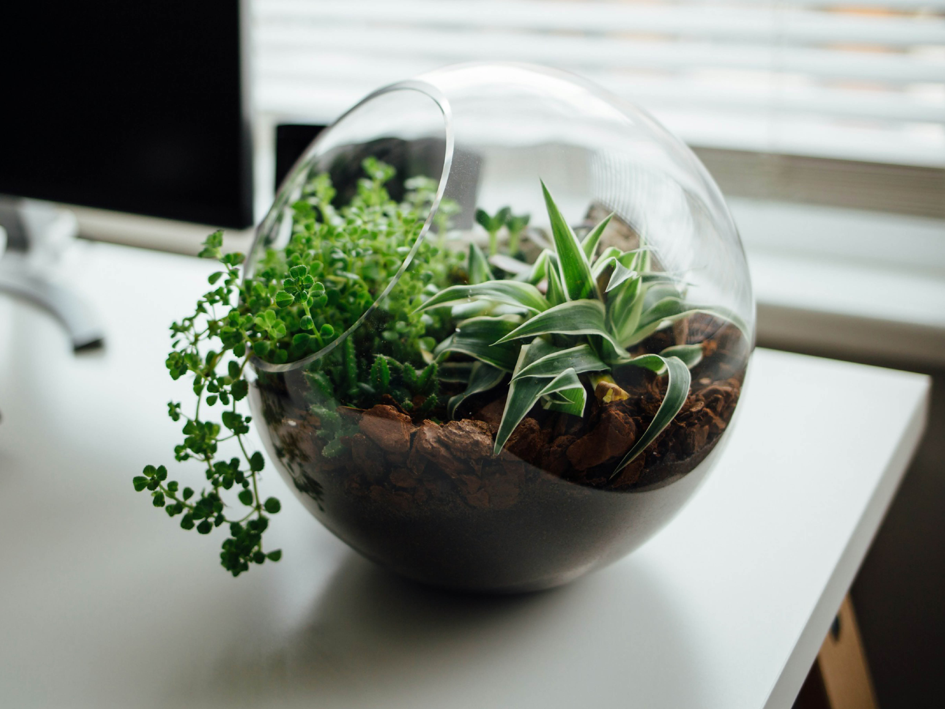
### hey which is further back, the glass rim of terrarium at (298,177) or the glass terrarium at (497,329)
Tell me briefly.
The glass rim of terrarium, I'd say.

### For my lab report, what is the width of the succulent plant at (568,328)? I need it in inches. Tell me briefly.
roughly 5.8 inches

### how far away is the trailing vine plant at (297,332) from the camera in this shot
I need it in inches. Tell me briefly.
I'd estimate 24.3 inches.

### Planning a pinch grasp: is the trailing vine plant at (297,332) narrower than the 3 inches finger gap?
No

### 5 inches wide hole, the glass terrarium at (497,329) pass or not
No

